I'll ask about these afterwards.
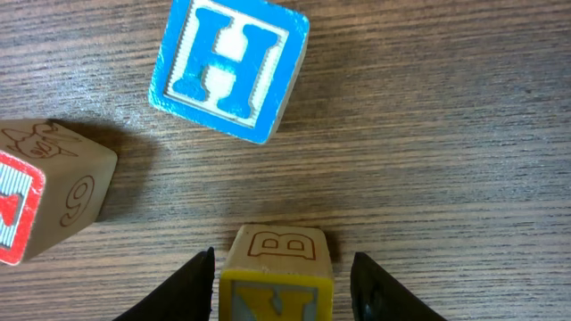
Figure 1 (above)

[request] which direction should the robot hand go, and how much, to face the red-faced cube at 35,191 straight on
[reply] Move 64 millimetres to the left and 32 millimetres up to align with the red-faced cube at 35,191.
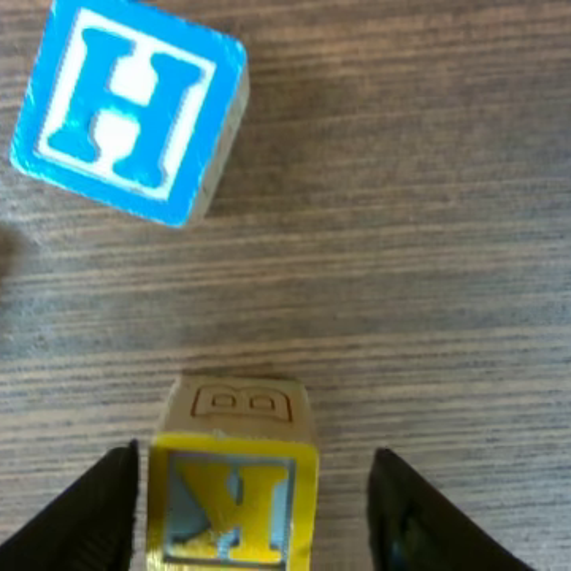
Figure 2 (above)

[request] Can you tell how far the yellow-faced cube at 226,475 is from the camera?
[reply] 87 millimetres from the camera.
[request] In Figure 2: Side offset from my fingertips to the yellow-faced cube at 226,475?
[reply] Roughly 4 millimetres to the left for the yellow-faced cube at 226,475.
